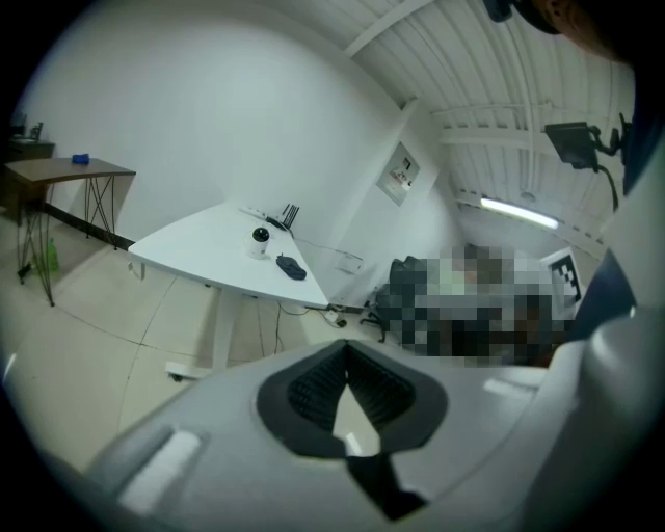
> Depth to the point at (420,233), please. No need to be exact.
Approximately 2.3 meters.
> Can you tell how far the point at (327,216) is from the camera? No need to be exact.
Approximately 1.6 meters.
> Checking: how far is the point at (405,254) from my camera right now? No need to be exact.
Approximately 2.3 meters.
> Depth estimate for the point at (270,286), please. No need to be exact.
Approximately 0.4 meters.
